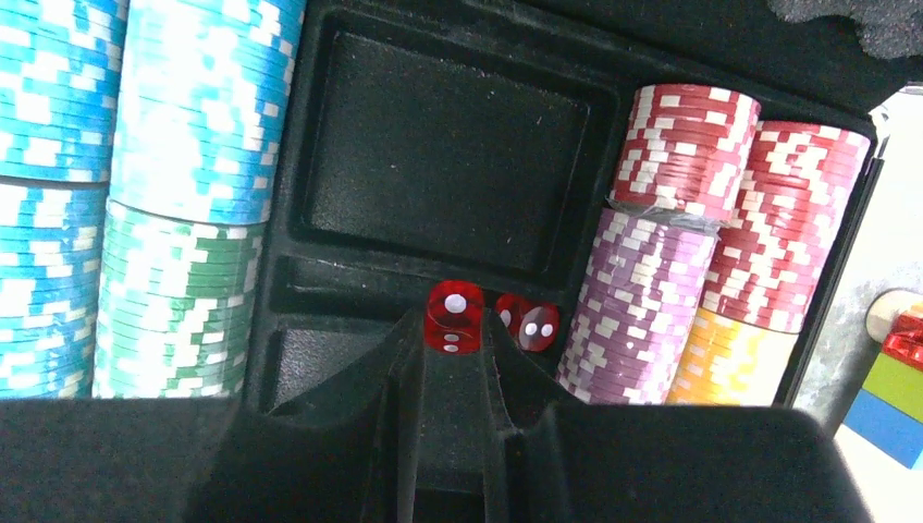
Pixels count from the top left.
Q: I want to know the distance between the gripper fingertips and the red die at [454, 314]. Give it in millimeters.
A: 18 mm
